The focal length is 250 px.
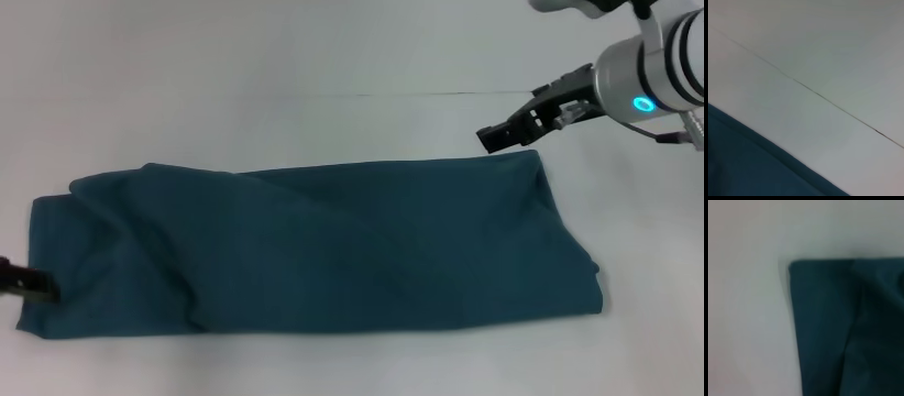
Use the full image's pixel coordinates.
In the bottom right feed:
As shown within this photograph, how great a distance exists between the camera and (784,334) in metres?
0.244

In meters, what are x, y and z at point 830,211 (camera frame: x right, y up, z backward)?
(0.030, 0.108, -0.317)

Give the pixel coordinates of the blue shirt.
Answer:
(866, 335)

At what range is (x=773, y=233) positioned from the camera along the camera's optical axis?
0.912 ft

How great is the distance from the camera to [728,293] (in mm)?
239

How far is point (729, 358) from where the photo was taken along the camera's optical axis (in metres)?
0.221

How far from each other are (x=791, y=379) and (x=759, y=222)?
16.8cm

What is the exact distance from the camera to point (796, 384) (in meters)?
0.233

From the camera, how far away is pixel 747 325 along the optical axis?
9.24 inches

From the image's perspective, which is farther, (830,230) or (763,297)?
(830,230)

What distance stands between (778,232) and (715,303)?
107mm

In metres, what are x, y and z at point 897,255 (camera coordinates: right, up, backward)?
(0.117, 0.054, -0.327)

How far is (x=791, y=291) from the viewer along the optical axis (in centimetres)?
26.2

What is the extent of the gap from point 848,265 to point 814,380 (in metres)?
0.135

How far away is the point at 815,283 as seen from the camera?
27.6 centimetres

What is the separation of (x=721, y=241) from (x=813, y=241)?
0.100 metres

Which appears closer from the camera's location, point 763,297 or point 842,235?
point 763,297

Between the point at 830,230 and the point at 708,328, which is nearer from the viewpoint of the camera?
the point at 708,328
